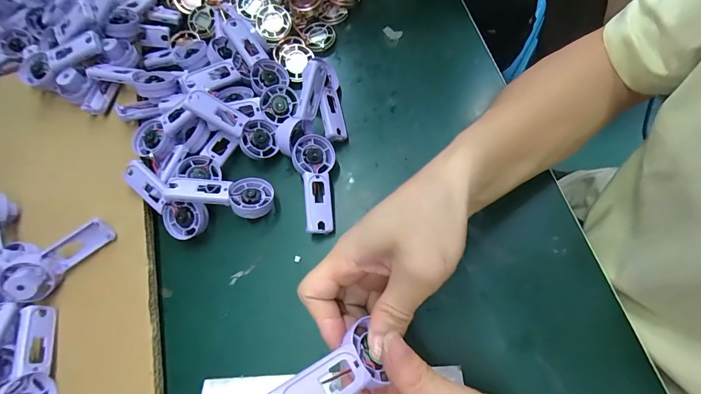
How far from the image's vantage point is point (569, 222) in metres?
0.304

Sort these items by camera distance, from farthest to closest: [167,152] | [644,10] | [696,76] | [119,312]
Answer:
[167,152] → [119,312] → [644,10] → [696,76]

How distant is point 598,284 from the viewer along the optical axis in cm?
28.3

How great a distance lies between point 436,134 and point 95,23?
377 millimetres

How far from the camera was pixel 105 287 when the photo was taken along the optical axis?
1.051ft

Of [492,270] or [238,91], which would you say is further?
[238,91]

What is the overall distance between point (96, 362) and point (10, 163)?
27.4cm

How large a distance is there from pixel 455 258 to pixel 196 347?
241 mm

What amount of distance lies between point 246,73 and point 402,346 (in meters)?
0.326

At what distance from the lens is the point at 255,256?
33.5 centimetres

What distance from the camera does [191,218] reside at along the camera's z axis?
333mm

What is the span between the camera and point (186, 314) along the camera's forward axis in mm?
322

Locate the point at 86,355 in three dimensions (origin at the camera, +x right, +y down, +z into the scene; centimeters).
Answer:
(-22.3, 13.5, 30.2)

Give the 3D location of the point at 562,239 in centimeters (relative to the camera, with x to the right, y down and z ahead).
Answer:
(18.2, 3.7, 30.1)

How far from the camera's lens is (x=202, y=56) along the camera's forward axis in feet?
1.328

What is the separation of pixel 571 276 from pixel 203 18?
0.486 metres

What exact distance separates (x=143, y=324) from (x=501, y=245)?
1.035 ft

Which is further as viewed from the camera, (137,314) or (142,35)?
(142,35)

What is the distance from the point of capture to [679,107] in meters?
0.258

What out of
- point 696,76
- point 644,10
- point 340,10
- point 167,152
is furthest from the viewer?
point 340,10

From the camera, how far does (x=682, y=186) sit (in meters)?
0.245

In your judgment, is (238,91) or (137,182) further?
(238,91)

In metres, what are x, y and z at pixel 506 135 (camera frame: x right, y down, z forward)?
(0.113, -0.045, 0.255)
